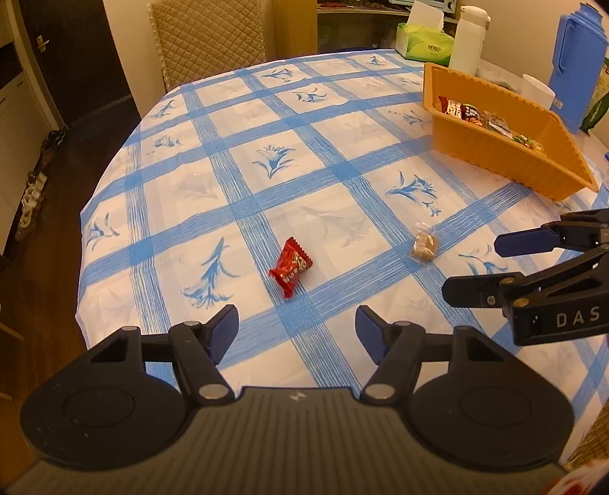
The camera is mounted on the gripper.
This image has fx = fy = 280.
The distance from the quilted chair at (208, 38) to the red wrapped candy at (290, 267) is 108.1 cm.
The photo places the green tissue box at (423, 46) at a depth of 50.4 cm.
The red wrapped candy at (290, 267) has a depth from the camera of 21.1 cm.
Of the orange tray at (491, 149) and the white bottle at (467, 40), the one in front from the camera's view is the orange tray.
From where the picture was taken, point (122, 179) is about 31.4 cm away.
